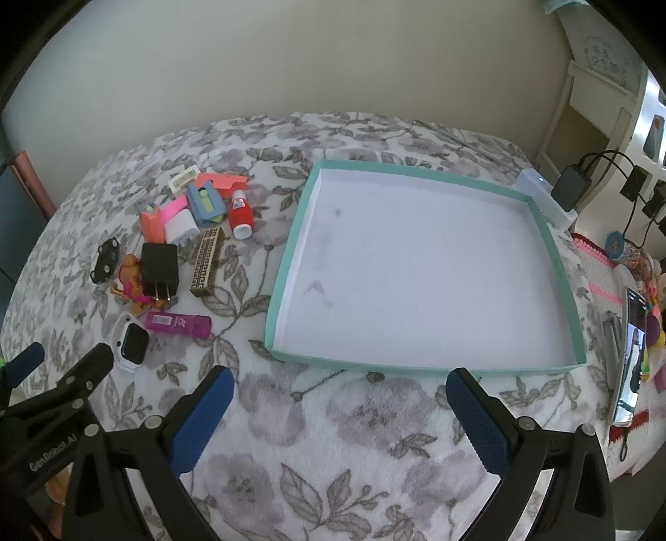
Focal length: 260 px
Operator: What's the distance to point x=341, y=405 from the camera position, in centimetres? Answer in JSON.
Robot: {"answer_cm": 18.0}
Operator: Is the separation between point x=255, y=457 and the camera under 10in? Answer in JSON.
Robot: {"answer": true}
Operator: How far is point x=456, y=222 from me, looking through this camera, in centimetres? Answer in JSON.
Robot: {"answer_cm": 26.4}
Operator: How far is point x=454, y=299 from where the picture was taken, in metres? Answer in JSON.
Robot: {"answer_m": 0.217}
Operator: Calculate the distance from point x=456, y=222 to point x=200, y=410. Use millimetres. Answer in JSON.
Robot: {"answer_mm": 292}
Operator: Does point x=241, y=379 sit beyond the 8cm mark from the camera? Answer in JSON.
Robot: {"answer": true}
